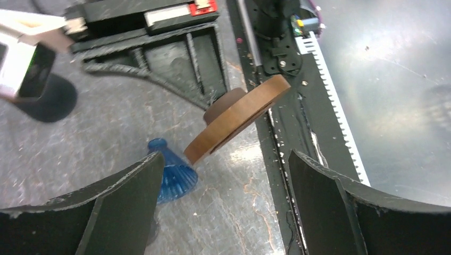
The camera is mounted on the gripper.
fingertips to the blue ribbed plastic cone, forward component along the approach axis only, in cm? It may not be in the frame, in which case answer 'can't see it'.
9.8

